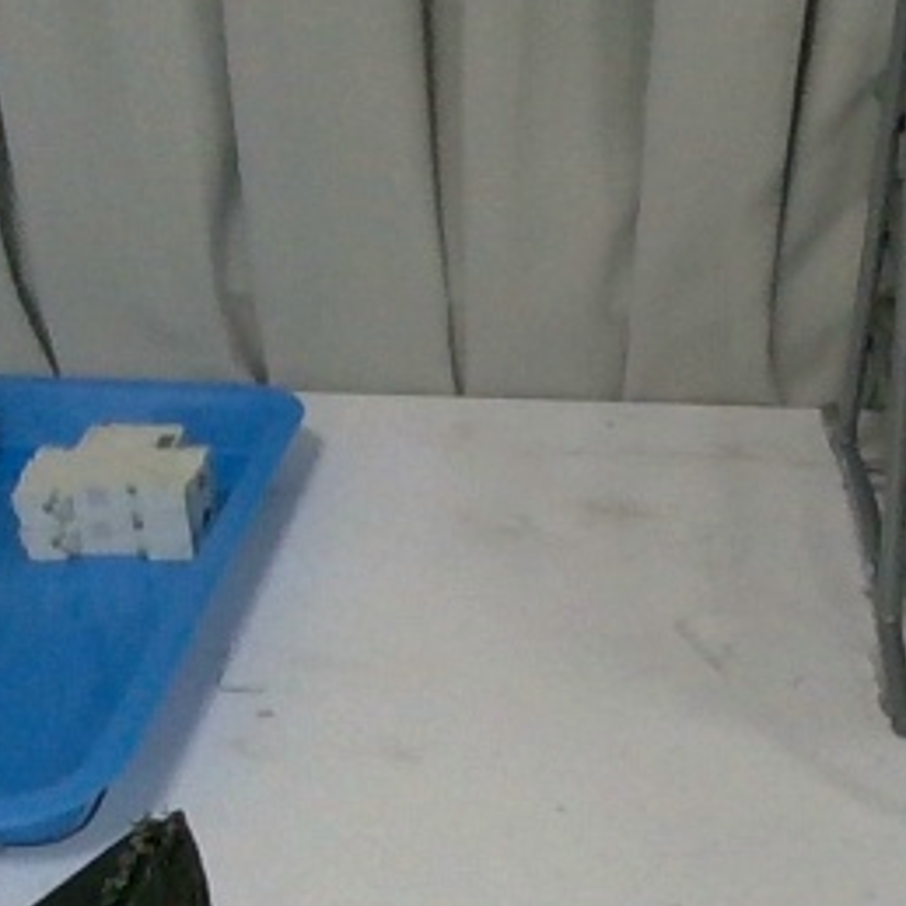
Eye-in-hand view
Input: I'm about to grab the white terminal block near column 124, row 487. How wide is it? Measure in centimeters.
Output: 8.6 centimeters
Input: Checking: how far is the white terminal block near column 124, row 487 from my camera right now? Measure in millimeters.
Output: 619 millimeters
